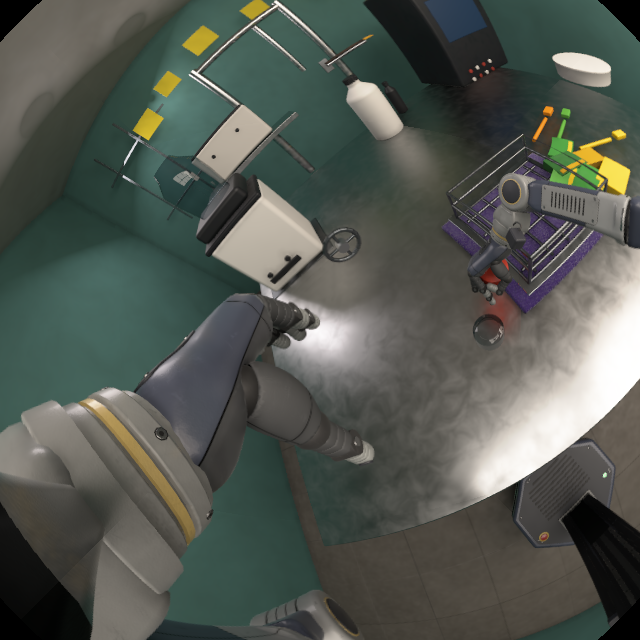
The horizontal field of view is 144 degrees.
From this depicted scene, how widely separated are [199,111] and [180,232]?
1.201m

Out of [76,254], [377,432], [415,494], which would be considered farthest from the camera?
[76,254]

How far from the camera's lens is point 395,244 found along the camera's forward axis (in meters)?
0.794

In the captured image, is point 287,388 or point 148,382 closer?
point 148,382

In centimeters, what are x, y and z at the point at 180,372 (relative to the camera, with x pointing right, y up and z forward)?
(-4.6, -1.7, 7.4)

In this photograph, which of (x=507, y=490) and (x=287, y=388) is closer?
(x=287, y=388)

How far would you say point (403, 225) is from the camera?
2.622 ft

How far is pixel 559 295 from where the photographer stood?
1.341ft

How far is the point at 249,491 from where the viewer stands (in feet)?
4.755

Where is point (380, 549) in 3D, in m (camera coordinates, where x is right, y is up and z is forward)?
(0.378, -1.434, 1.108)

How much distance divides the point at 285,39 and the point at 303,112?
0.730 m

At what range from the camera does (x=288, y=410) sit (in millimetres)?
99

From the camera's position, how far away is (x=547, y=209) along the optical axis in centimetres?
24.3

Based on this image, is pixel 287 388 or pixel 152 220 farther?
pixel 152 220

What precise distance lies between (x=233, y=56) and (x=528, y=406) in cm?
262.0

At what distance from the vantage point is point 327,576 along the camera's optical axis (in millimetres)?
1183

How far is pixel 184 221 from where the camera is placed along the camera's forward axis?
2.129m

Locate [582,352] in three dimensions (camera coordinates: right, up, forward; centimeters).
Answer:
(56.5, -7.0, 33.8)

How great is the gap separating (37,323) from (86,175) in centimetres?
149.1

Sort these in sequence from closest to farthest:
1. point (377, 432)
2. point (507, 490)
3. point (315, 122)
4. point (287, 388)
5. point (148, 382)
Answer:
1. point (148, 382)
2. point (287, 388)
3. point (377, 432)
4. point (507, 490)
5. point (315, 122)

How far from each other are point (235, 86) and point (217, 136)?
3.508 ft

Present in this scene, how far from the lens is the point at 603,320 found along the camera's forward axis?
1.027 feet

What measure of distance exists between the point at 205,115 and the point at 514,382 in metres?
2.497
